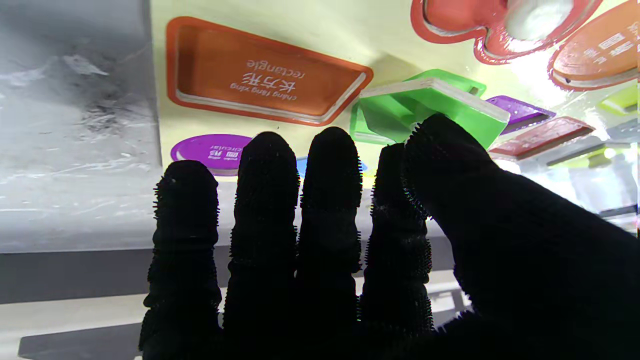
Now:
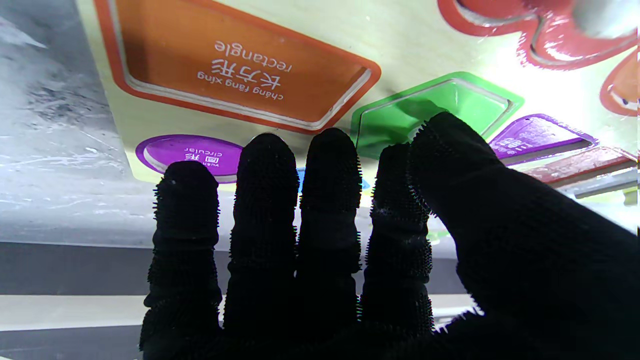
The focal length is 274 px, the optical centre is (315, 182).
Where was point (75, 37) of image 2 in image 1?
[133, 66]
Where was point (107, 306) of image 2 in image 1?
[126, 305]
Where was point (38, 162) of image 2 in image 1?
[76, 169]
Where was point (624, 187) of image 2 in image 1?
[586, 152]
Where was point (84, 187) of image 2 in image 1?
[111, 190]
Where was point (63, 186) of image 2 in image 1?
[92, 191]
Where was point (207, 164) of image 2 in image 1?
[227, 159]
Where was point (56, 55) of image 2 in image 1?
[115, 80]
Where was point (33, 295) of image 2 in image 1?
[55, 301]
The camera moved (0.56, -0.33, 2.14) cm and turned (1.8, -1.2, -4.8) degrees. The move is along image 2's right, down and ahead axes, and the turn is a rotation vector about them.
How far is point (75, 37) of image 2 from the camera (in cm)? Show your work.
Same point in image 1: (133, 66)
Lens distortion: small
With the camera's turn undone = (133, 66) rotated by (-1.8, 1.2, 4.8) degrees = (153, 63)
Parallax in x = 153 - 75 = 78 px
Pixels from centre = 153 - 315 = -162 px
Depth = (focal length * move right - pixels from centre * move ahead) / parallax = (274 * 0.56 - (-162) * 2.14) / 78 = (153.44 - (-346.68)) / 78 = 500.12 / 78 = 6.4 cm
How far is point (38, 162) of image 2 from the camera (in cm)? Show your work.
Same point in image 1: (76, 169)
Lens distortion: small
With the camera's turn undone = (76, 169) rotated by (-1.8, 1.2, 4.8) degrees = (88, 158)
Parallax in x = 88 - 38 = 50 px
Pixels from centre = 88 - 315 = -227 px
Depth = (focal length * move right - pixels from centre * move ahead) / parallax = (274 * 0.56 - (-227) * 2.14) / 50 = (153.44 - (-485.78)) / 50 = 639.22 / 50 = 12.8 cm
